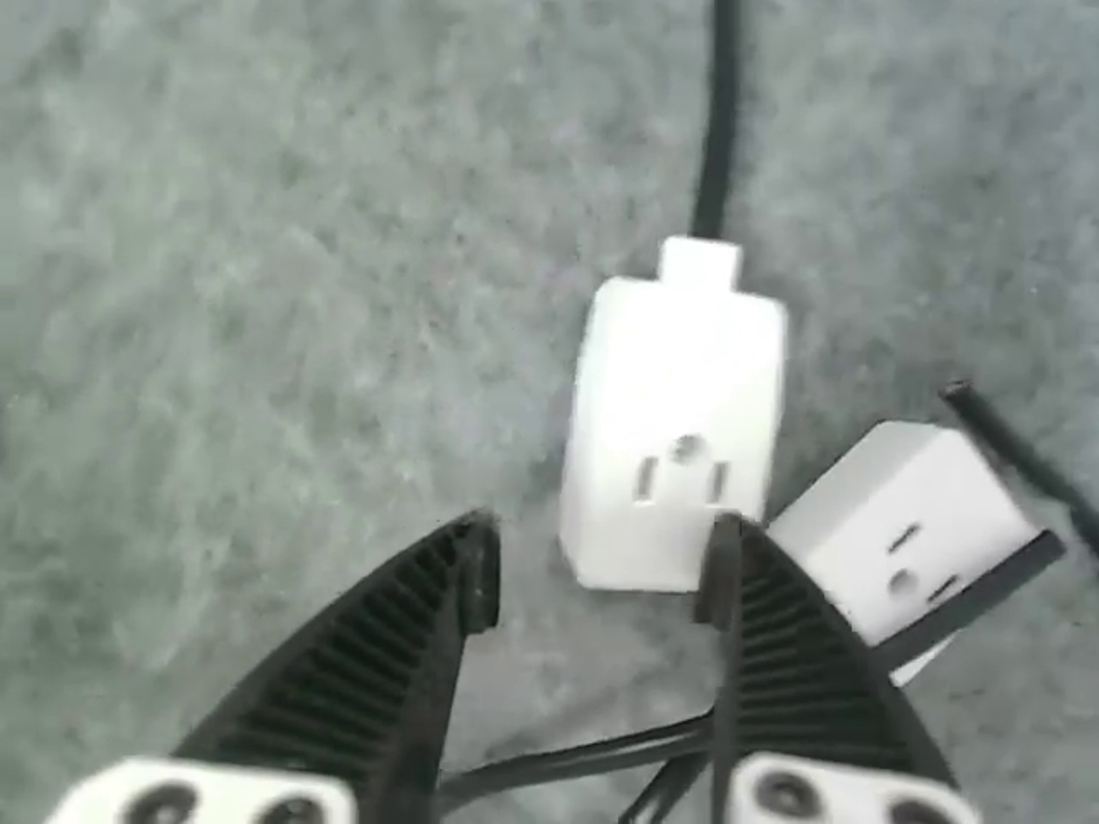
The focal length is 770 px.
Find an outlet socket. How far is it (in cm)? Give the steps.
Location: (679, 430)
Opposite edges: (654, 590), (697, 239)
Span in the image = √((697 − 654)² + (590 − 239)²) = 354 px
Physical span ≈ 5.8 cm
Distance from the camera = focal length × physical span ÷ span in the image = 770 × 5.8 ÷ 354 = 12.6 cm
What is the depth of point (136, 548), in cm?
13.2
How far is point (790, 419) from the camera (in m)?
0.15
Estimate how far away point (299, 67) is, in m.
0.12
